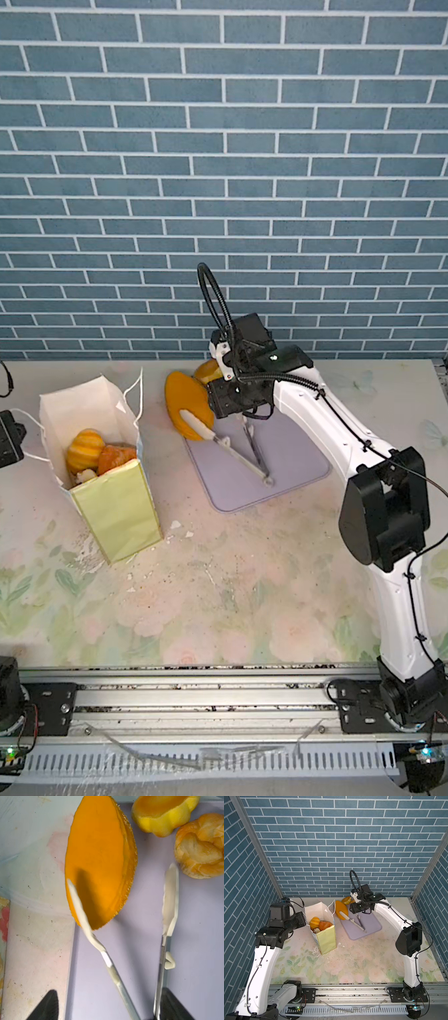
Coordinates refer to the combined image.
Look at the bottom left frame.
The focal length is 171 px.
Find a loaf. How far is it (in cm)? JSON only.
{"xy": [95, 852], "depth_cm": 22.3}
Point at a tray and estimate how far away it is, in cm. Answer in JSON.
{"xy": [213, 952], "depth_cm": 24.4}
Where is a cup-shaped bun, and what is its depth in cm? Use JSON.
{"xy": [165, 807], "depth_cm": 22.2}
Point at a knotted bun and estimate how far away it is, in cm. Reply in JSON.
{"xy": [211, 843], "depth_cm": 22.1}
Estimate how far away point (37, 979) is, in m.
0.274
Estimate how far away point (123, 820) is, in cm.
22.1
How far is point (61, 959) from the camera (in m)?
0.274
